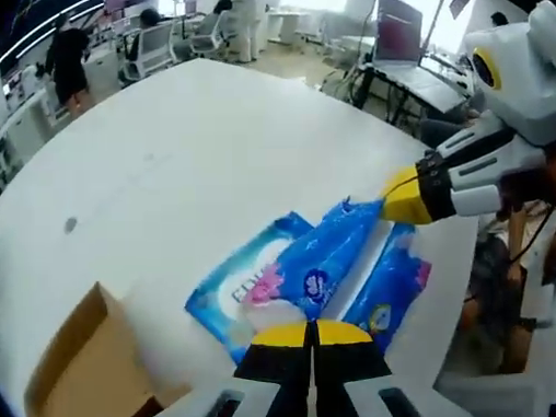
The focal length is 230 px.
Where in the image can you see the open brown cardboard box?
[85,372]

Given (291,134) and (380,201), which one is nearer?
(380,201)

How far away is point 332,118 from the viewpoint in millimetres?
513

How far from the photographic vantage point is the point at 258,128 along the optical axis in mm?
470

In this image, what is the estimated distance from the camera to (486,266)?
50.2cm

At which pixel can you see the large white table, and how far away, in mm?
(195, 153), 415 mm

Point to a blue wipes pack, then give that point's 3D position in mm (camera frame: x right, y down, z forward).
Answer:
(326, 257), at (27, 28, 128)

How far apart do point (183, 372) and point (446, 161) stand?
32.2 centimetres

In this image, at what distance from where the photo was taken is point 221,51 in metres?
2.976

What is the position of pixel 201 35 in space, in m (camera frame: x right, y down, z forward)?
(-1.067, -2.180, 2.223)

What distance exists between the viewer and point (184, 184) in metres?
0.366

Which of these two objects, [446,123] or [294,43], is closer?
[446,123]

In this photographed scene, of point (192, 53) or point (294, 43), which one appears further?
point (294, 43)

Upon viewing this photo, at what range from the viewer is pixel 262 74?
68.5 cm

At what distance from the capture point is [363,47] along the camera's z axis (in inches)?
62.31

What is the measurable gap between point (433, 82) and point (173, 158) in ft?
2.651

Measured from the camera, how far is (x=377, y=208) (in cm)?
14.9

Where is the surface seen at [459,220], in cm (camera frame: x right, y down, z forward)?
(33.8, 2.0, 33.7)

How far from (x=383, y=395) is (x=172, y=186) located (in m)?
0.390

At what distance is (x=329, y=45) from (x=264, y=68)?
1.181 metres
